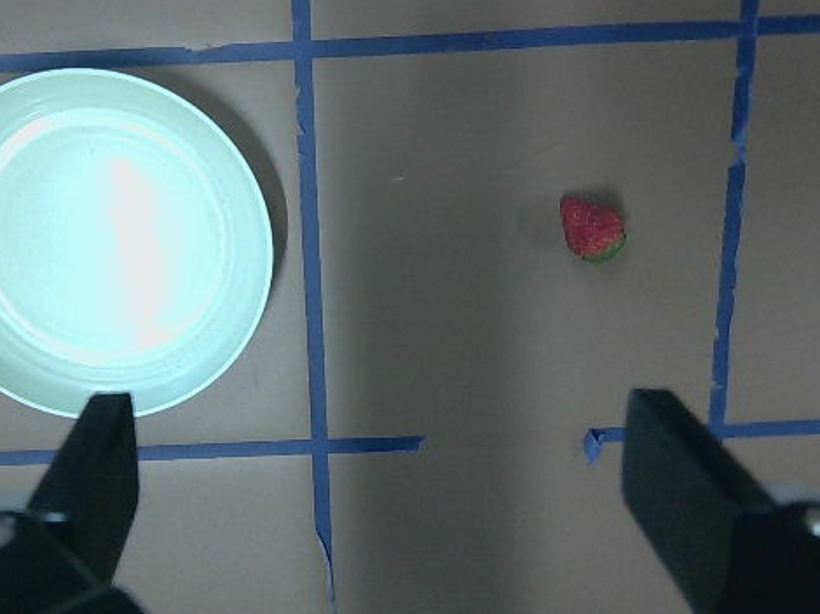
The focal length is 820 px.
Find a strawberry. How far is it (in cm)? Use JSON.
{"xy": [594, 225], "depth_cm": 43.5}
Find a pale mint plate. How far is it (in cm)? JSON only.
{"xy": [93, 255], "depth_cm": 46.1}
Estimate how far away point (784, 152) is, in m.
0.452
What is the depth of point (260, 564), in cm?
51.5
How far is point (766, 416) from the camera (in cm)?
48.9
